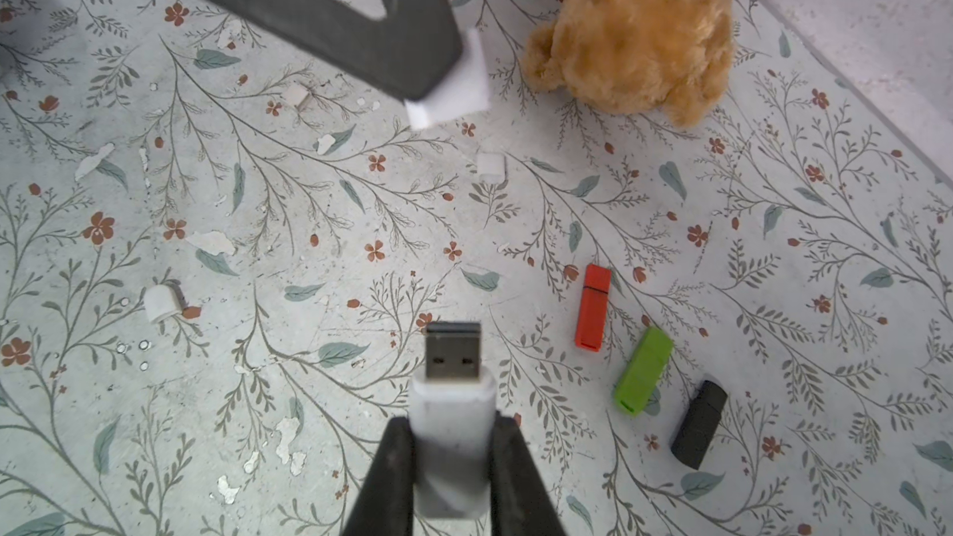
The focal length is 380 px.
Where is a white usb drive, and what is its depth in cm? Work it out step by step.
Location: (451, 414)
Edge pixels: (410, 419), (494, 421)
Size in pixels = sqrt((494 - 410)^2 + (421 - 419)^2) = 84 px
Real size ≈ 2.0 cm
Distance = focal length * real size / size in pixels = 380 * 2.0 / 84 = 9.0 cm
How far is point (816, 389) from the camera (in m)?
0.281
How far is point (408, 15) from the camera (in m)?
0.069
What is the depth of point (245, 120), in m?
0.283
